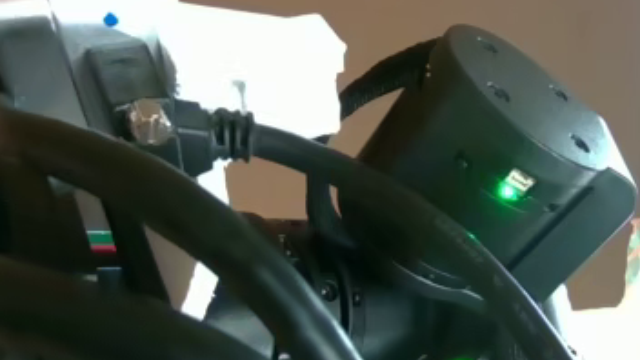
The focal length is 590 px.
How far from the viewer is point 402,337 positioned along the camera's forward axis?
7.49 inches

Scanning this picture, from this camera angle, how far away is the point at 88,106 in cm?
10.0

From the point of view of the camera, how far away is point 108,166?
8.3 cm

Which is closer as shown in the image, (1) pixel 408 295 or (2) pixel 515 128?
(2) pixel 515 128

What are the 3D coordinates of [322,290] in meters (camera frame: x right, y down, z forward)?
(0.001, 0.033, 0.177)

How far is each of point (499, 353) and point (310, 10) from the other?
0.704m

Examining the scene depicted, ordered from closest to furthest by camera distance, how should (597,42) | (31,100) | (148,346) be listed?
(148,346) < (31,100) < (597,42)

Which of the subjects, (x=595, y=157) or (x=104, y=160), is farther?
(x=595, y=157)

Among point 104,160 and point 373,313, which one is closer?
point 104,160

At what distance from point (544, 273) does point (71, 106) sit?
13.4 cm

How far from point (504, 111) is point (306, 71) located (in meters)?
0.051

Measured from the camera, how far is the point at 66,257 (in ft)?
0.431

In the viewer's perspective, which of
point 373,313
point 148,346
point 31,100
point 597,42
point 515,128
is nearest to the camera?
point 148,346

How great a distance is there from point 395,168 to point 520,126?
0.037m

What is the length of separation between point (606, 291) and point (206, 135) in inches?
36.78

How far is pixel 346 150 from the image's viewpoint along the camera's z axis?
77.5 cm

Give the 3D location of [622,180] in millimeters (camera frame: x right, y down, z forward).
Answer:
(82, 0, 150)

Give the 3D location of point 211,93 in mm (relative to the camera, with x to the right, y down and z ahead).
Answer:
(-18, -15, 109)

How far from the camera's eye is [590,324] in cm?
241.2

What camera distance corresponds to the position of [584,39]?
30.43 inches

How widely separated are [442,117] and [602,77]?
29.10 inches

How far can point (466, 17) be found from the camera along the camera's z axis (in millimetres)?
793

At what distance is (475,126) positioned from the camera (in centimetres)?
14.3
